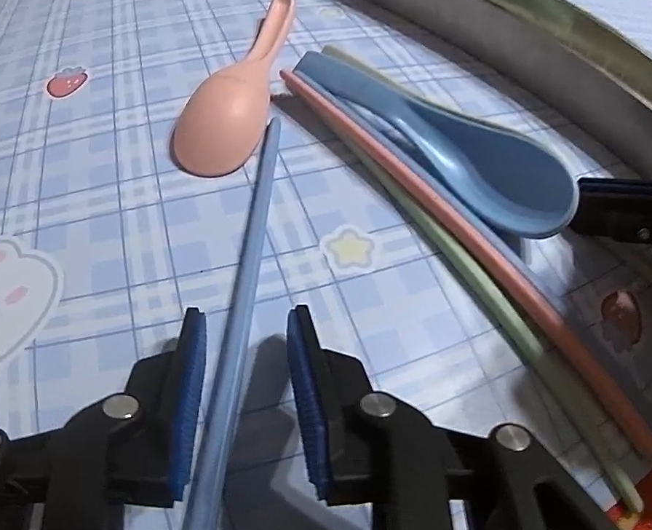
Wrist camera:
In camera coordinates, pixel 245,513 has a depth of 11 centimetres.
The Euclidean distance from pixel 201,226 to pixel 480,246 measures 10 centimetres.
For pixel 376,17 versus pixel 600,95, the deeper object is pixel 376,17.
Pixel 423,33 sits 26 centimetres from the camera.
